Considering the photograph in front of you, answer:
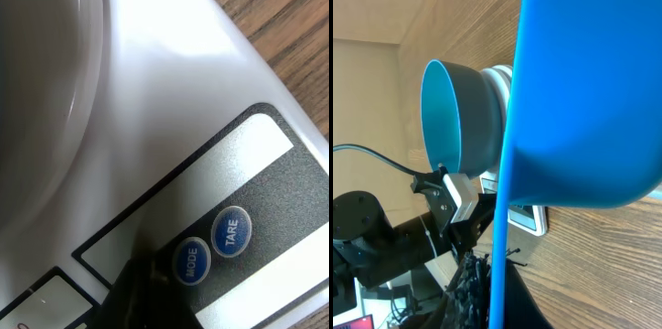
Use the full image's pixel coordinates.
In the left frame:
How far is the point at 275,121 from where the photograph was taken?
0.083 meters

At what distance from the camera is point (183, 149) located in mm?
84

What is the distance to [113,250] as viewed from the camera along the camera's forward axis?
0.092 metres

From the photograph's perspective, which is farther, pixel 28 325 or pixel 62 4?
pixel 28 325

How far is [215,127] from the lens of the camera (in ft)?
0.271

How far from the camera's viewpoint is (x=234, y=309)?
9.9 cm

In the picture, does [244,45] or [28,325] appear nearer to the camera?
[244,45]

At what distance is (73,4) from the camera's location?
0.077 metres

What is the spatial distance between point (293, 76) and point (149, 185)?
2.17 inches

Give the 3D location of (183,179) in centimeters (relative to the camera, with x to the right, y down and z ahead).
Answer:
(0.5, 0.4, 8.6)

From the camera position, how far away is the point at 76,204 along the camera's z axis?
0.089 meters

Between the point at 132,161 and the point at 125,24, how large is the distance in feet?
0.111

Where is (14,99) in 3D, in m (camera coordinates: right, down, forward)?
(-0.039, -0.017, 0.083)

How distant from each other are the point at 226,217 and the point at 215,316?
33mm

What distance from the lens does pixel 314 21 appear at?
0.097 m

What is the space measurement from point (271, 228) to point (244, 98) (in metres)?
0.036
